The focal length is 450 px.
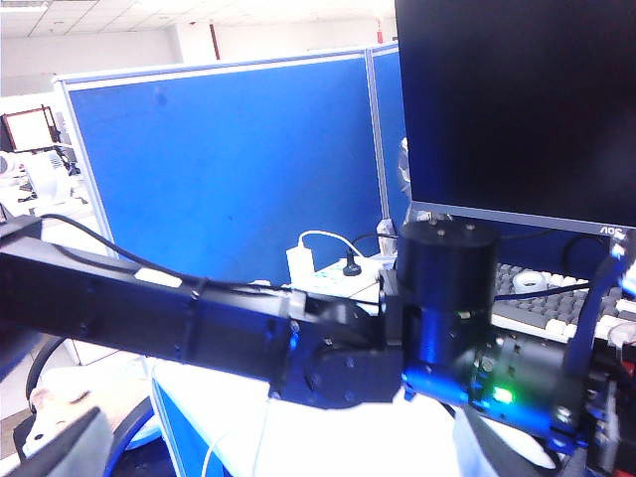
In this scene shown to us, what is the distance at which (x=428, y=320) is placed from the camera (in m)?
0.273

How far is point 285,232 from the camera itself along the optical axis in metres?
0.921

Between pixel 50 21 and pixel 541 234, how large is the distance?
5179 mm

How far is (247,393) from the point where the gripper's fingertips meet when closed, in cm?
59.1

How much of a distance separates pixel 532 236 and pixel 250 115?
1.800 ft

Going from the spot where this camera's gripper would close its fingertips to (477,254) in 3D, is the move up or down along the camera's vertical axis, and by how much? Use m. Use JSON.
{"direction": "up", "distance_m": 0.027}

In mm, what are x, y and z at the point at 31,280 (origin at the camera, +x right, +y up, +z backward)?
(-176, -26, -273)

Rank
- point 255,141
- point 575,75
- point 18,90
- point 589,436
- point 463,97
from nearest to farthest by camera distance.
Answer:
point 589,436 → point 575,75 → point 463,97 → point 255,141 → point 18,90

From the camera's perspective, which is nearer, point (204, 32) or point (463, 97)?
point (463, 97)

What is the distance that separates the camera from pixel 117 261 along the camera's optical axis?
0.305 meters

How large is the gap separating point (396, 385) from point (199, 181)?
59.5 centimetres

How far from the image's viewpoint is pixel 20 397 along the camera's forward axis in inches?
81.36

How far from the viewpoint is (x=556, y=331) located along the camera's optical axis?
627 millimetres

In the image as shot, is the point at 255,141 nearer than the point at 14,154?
Yes

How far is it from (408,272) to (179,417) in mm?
624

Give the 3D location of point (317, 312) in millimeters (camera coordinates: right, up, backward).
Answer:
(-4, -50, -299)

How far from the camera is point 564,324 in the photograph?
63.1 cm

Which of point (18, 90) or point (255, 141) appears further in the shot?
point (18, 90)

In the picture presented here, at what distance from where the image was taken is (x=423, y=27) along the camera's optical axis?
2.175 ft

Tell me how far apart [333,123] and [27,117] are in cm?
260.8

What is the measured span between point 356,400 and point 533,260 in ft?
2.118

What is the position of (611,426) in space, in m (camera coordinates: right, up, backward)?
(0.133, -0.087, -0.208)

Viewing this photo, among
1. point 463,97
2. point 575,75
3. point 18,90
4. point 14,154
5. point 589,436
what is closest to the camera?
point 589,436

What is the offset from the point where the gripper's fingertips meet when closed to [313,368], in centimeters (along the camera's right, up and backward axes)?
(0.3, -4.3, -18.2)

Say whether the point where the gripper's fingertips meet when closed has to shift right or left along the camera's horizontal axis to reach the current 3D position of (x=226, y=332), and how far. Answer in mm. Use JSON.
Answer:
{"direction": "left", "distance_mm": 52}

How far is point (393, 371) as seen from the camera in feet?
0.912

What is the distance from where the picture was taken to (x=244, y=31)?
457.2 centimetres
